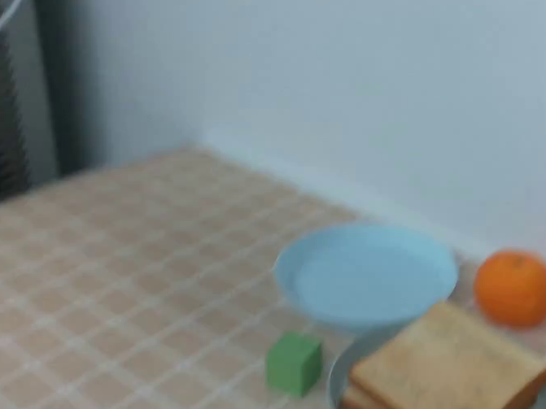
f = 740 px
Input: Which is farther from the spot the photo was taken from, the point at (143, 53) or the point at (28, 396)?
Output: The more distant is the point at (143, 53).
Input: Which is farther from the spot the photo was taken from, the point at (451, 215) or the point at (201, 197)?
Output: The more distant is the point at (201, 197).
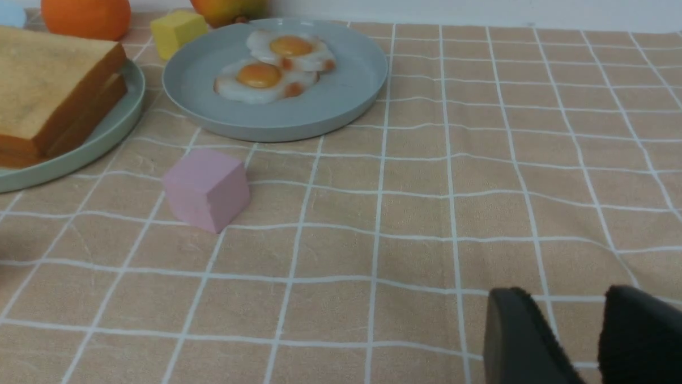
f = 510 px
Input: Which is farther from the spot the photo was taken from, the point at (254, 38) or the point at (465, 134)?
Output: The more distant is the point at (254, 38).
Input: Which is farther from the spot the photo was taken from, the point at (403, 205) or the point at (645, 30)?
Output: The more distant is the point at (645, 30).
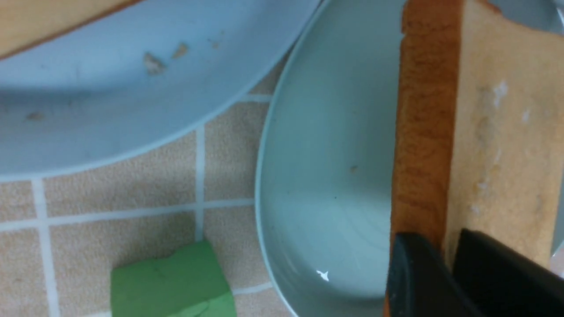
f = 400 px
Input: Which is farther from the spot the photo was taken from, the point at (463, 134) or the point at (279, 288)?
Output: The more distant is the point at (279, 288).
